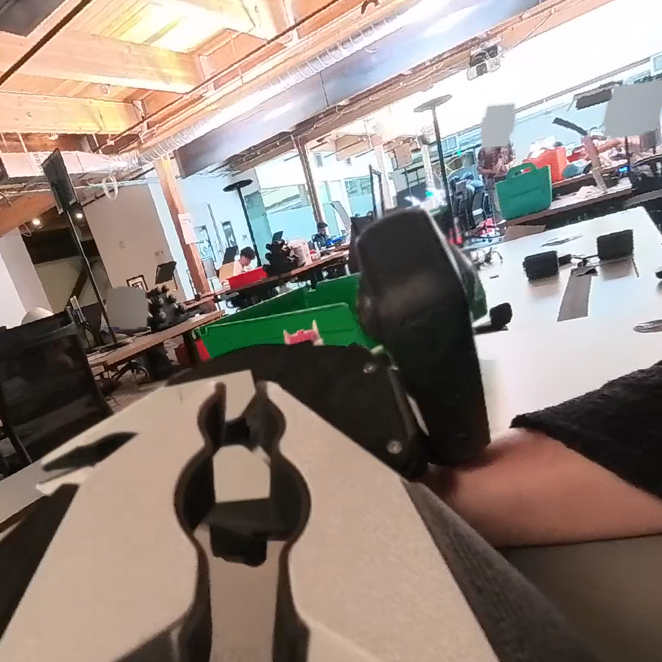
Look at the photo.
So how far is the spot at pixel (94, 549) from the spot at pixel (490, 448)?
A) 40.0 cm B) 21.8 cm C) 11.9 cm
B
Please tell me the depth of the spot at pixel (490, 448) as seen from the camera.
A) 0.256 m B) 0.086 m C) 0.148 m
A
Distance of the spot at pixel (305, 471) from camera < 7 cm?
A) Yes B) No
B
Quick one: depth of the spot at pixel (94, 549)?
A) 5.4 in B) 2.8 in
B
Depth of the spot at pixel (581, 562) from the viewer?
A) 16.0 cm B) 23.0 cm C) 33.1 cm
B
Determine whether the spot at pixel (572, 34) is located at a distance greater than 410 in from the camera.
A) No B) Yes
A
